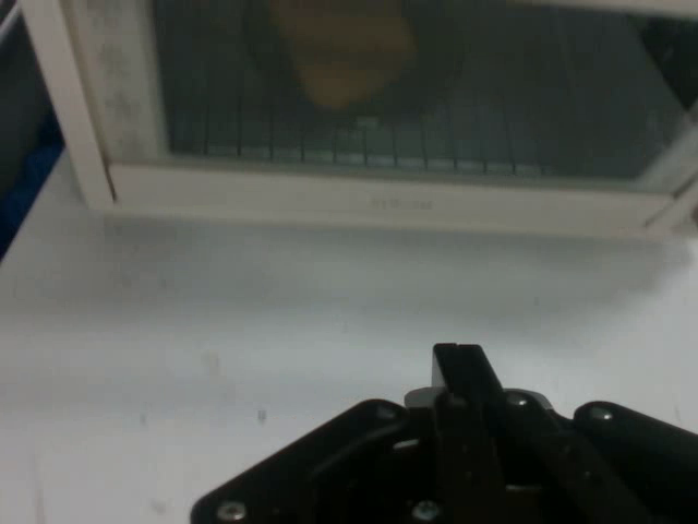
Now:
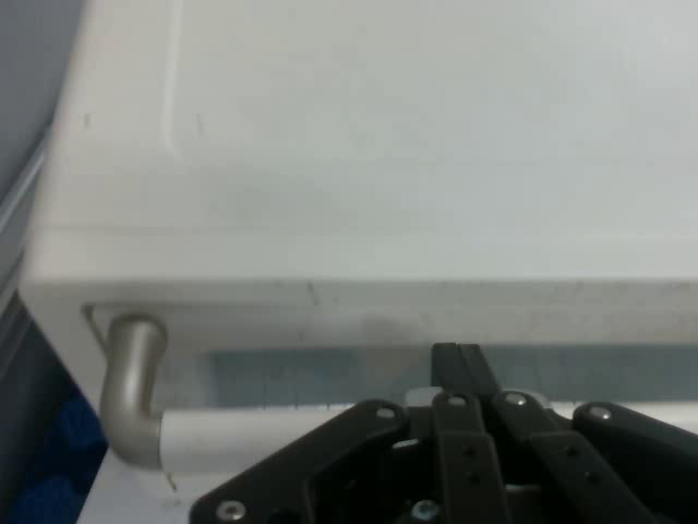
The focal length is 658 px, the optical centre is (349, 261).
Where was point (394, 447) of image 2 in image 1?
moved
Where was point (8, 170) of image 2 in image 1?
out of view
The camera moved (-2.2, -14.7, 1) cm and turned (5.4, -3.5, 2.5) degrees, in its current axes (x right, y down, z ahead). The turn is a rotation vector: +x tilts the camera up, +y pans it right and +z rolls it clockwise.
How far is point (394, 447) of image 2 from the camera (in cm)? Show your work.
Match in image 1: it moved, so can't triangulate
Depth by eye ≈ 12.9 cm
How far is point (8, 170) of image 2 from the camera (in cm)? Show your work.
Match in image 1: out of view, so can't triangulate
Depth by eye ≈ 61.8 cm
